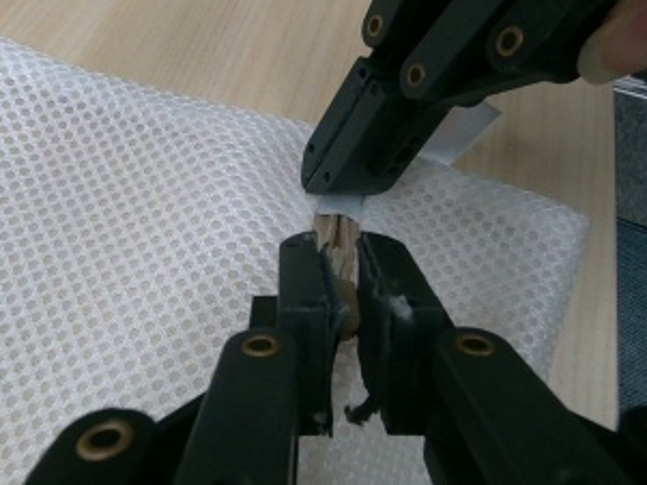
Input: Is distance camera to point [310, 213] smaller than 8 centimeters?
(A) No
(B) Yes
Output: (A)
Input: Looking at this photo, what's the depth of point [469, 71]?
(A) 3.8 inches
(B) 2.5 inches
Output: (A)
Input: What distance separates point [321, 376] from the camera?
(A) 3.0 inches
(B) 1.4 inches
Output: (A)
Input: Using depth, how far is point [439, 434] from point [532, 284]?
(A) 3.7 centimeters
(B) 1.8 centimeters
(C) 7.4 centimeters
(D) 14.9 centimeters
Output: (C)
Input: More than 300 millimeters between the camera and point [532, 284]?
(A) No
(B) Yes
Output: (A)
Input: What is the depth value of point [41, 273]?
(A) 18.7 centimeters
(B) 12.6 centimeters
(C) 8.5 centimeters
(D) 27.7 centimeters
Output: (B)
